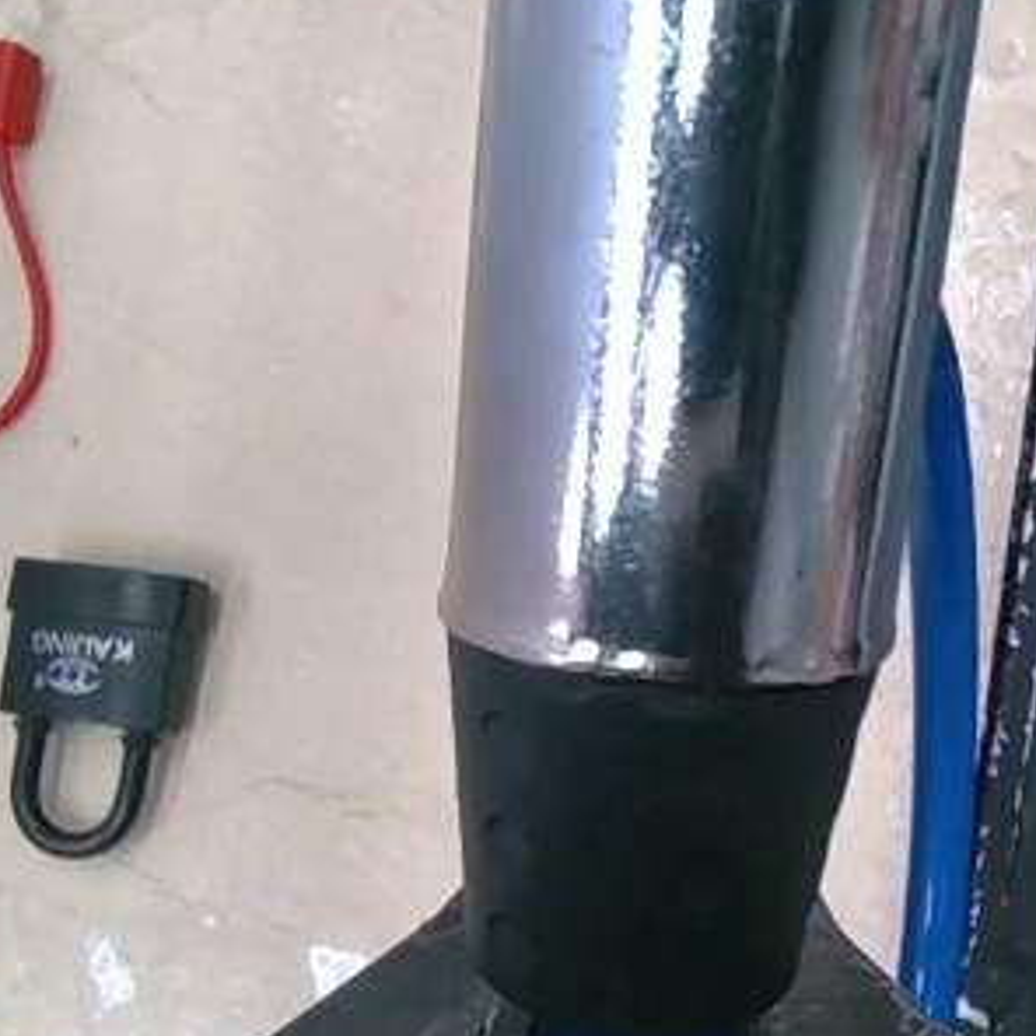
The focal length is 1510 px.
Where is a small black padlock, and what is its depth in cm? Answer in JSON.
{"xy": [103, 624], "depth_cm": 44.6}
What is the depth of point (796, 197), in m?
0.07
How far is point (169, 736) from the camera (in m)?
0.46
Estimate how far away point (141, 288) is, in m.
0.49
